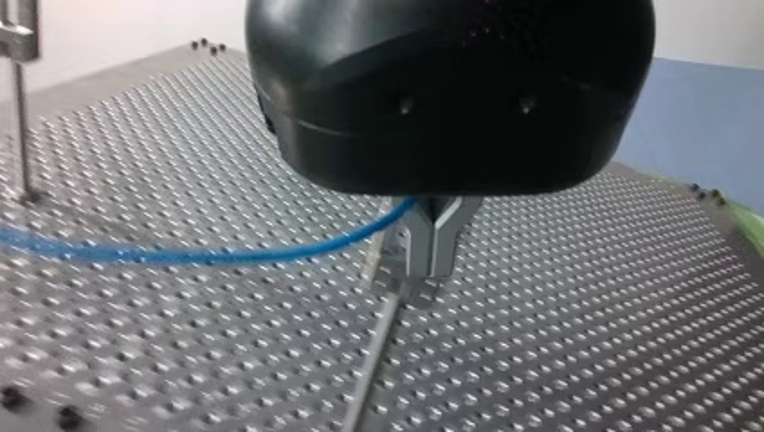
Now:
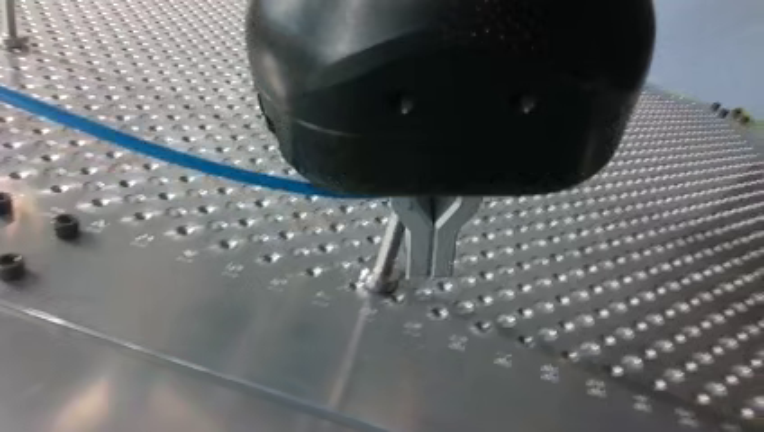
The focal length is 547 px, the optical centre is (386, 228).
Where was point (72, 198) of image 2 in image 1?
[76, 380]
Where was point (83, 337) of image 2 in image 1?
out of view
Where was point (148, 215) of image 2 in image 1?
[143, 392]
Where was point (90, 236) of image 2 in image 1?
[90, 423]
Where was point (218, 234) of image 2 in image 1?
[204, 408]
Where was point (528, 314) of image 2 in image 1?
out of view
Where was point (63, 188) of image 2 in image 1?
[68, 368]
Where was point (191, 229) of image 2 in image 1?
[180, 405]
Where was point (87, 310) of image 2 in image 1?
out of view
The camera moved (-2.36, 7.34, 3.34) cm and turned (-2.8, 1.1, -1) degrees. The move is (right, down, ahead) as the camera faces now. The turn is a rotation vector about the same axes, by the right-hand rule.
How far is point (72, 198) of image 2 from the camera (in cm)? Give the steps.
Match in image 1: (76, 380)
Lens distortion: small
Without the rotation = (76, 380) rotated by (2.8, -1.1, 1) degrees = (63, 348)
Disparity in y = 348 - 198 = 150 px
Pixels from centre = 348 - 228 = 120 px
Depth = (focal length * move down - pixels from centre * move ahead) / disparity = (547 * 7.34 - 120 * 3.34) / 150 = (4014.98 - 400.8) / 150 = 3614.18 / 150 = 24.1 cm
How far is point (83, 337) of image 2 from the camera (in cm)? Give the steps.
Match in image 1: out of view, so can't triangulate
Estimated depth ≈ 18.4 cm
